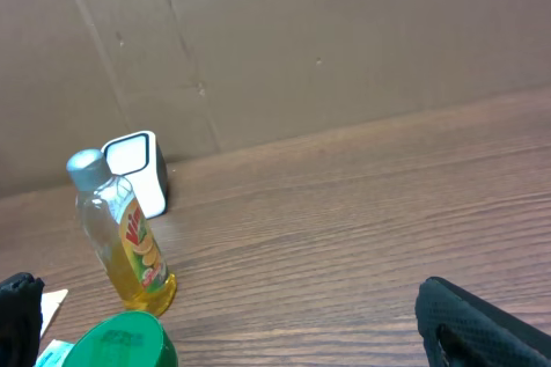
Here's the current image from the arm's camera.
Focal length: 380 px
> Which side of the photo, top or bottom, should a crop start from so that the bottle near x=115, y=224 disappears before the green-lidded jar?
top
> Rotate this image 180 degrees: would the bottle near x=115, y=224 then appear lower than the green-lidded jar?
yes
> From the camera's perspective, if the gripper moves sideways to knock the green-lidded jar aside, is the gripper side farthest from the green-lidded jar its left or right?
right
